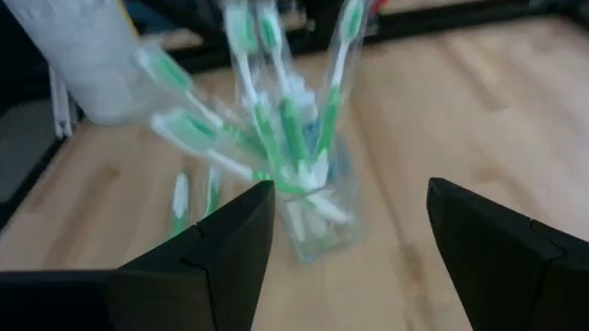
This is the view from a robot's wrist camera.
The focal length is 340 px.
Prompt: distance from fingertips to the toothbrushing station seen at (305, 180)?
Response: Looks like 131 mm.

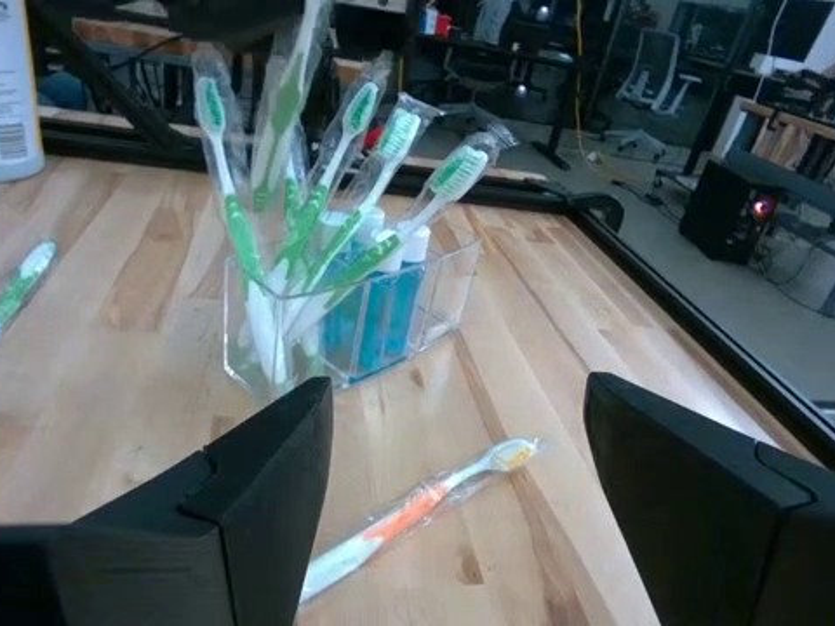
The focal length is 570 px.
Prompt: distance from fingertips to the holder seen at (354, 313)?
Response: Looks like 228 mm.

